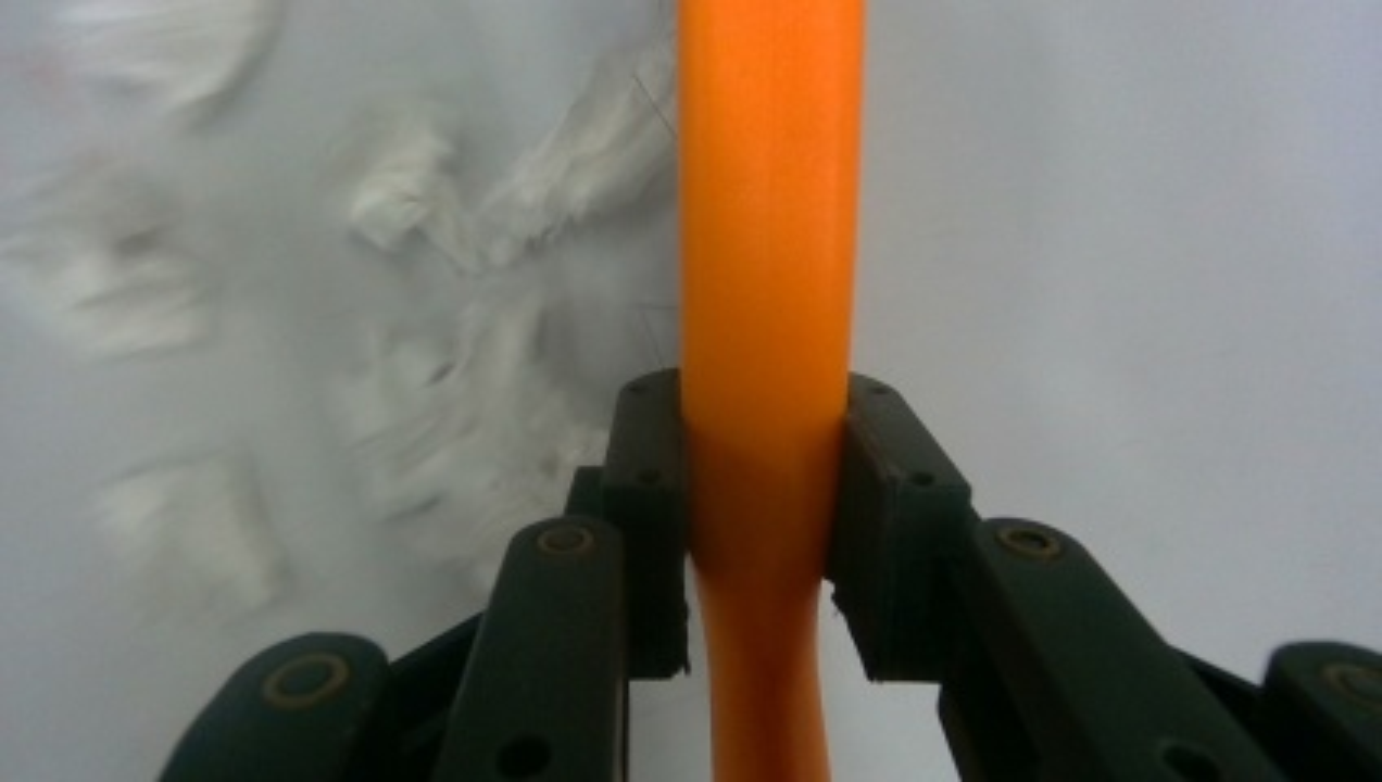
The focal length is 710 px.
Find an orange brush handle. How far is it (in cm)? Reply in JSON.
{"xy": [770, 53], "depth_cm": 7.8}
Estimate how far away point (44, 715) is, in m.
0.164
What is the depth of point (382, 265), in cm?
15.7
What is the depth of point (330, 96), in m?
0.156
